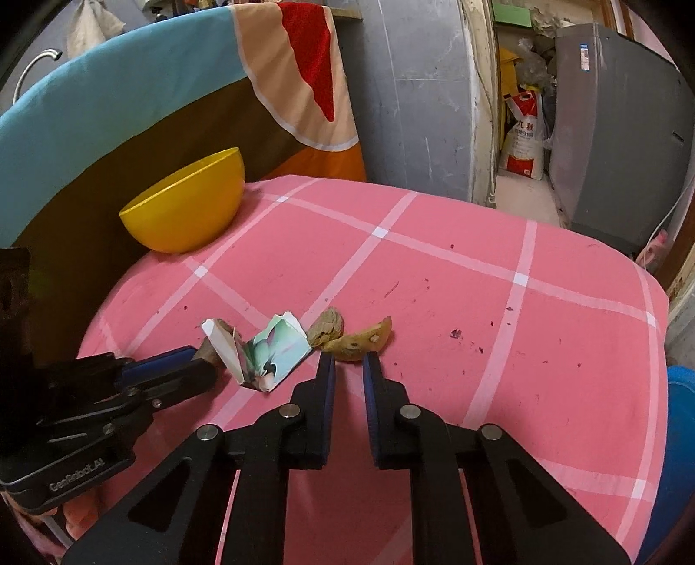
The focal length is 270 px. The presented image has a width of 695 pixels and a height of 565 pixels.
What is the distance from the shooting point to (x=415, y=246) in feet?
0.59

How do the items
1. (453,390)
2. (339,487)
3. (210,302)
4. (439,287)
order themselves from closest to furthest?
1. (339,487)
2. (453,390)
3. (439,287)
4. (210,302)

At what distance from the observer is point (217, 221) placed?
21.5cm

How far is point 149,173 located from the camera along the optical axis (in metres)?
0.21

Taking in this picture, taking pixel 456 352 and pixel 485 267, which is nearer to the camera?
pixel 456 352

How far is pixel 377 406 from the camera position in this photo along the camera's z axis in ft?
0.27

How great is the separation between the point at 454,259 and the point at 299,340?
10.9cm

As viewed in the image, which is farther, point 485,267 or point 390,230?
point 390,230

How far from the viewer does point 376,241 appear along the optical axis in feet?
0.62

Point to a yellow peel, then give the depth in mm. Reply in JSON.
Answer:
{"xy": [361, 340], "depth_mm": 129}

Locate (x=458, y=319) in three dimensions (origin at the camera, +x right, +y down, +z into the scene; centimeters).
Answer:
(6.2, 1.6, 13.6)

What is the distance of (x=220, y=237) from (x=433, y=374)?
211 millimetres

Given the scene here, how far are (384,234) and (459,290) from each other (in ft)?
0.23

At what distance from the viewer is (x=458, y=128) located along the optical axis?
17.47 inches

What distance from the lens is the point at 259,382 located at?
5.10 inches

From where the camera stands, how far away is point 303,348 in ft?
0.46

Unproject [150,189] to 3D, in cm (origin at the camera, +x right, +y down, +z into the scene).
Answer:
(-22.0, -11.4, 22.7)

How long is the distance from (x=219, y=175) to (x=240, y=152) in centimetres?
15.1
